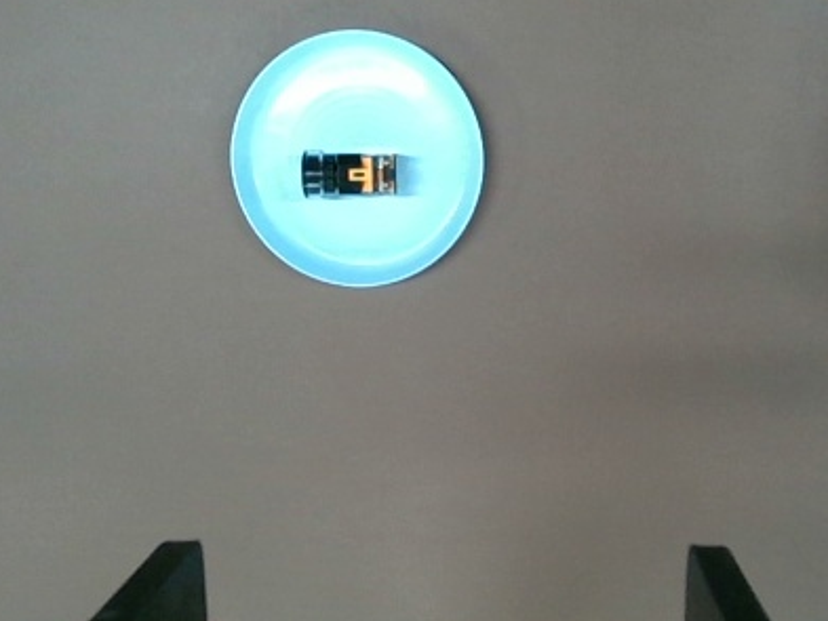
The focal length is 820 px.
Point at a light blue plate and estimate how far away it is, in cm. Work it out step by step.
Position in the image: (344, 93)
Opposite edges: (357, 30), (357, 285)
Span in pixels = 285 - 30 = 255 px
Actual span ≈ 18.4 cm
Distance = focal length · actual span / span in pixels = 820 · 18.4 / 255 = 59.2 cm
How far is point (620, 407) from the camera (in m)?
0.637
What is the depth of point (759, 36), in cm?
58.4
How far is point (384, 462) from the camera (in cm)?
65.2
